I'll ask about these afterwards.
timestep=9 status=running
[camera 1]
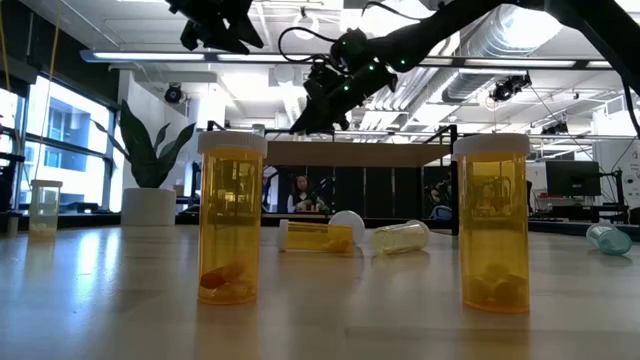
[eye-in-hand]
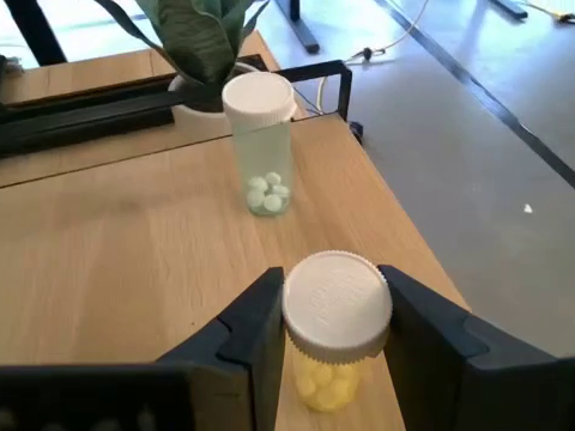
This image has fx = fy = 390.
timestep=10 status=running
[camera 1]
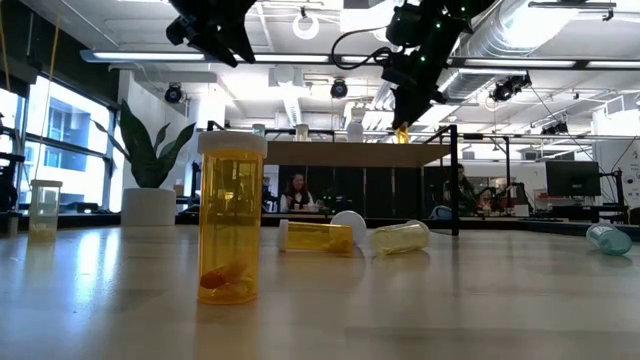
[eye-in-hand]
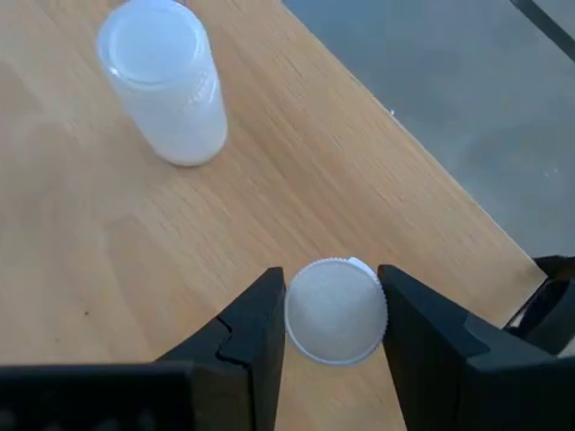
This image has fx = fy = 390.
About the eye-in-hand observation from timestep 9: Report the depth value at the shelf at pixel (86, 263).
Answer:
16.6 cm
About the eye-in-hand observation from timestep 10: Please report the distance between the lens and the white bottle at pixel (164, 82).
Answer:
11.1 cm
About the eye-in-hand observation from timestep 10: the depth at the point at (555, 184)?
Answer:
127.8 cm
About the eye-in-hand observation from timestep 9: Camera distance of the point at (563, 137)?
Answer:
167.7 cm
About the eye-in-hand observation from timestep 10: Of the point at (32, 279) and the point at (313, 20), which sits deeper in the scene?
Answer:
The point at (313, 20)
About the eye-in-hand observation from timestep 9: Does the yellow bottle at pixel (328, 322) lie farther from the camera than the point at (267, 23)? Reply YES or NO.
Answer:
NO
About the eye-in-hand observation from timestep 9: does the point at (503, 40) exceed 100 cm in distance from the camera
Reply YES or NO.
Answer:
YES
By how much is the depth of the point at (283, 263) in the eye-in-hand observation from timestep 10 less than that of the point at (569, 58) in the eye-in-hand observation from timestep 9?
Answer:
190.7 cm
